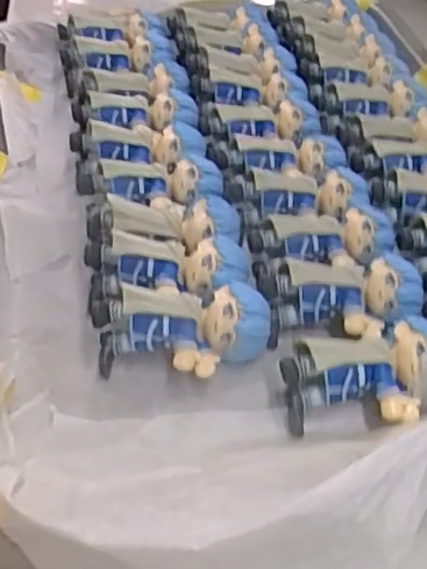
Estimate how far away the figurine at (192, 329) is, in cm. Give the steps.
Endpoints: (91, 322), (272, 319)
Physical span ≈ 6.6 cm
Span in the image = √((272 - 91)² + (322 - 319)²) = 181 px
Focal length ≈ 720 px
Distance = focal length × physical span / span in the image = 720 × 6.6 / 181 = 26.3 cm
